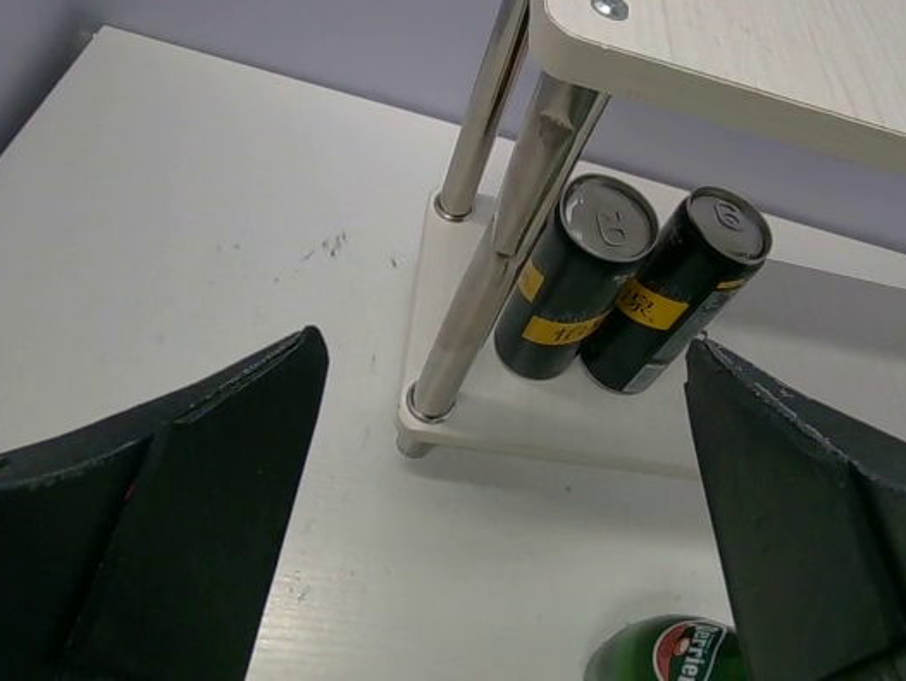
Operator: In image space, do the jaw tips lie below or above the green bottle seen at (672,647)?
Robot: above
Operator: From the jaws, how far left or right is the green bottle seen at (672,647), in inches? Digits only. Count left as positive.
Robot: -3.1
